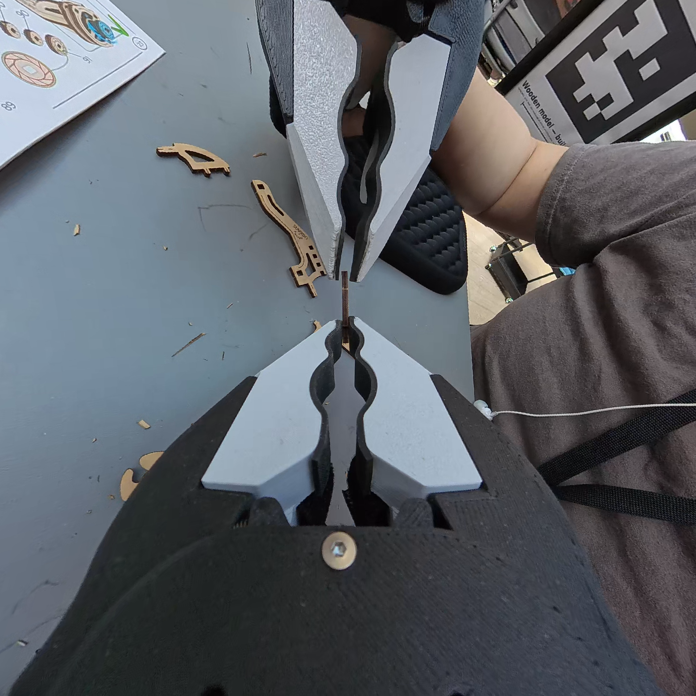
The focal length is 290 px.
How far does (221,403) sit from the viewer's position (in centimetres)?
8.6

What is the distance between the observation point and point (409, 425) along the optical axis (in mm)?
78

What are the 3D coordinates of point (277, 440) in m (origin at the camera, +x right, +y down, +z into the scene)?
(-0.018, 0.024, 0.075)

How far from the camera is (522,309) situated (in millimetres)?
296

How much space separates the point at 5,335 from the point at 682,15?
82.6cm

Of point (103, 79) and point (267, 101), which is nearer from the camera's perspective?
point (103, 79)

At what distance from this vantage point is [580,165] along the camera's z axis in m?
0.282

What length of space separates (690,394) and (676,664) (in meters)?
0.159

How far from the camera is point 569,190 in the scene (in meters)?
0.286

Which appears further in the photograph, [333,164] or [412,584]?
[333,164]

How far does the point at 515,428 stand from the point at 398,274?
170 mm

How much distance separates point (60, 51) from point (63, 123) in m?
0.038

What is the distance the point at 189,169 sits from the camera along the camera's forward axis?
0.158m

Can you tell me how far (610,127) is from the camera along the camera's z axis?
0.534 meters

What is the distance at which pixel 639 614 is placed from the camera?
183 mm

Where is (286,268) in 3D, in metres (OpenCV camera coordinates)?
(-0.039, -0.050, 0.183)

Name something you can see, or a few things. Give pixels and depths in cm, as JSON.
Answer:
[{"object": "grey table", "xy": [113, 339], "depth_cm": 12.2}]

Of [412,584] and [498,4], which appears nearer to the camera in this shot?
[412,584]
